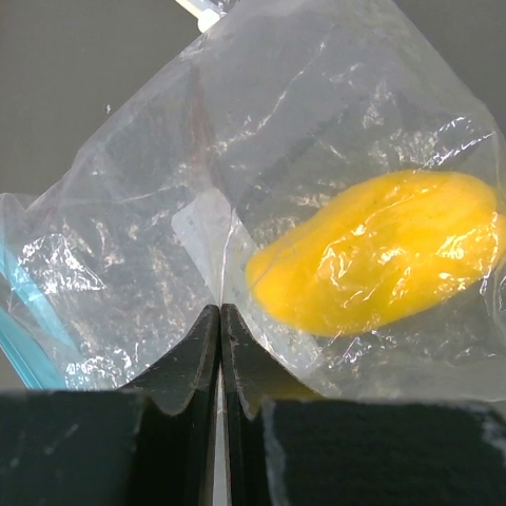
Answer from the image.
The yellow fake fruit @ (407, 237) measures 0.067 metres across.
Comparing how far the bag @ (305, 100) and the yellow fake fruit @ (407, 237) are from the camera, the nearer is the yellow fake fruit.
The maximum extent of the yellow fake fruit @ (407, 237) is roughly 0.118 metres.
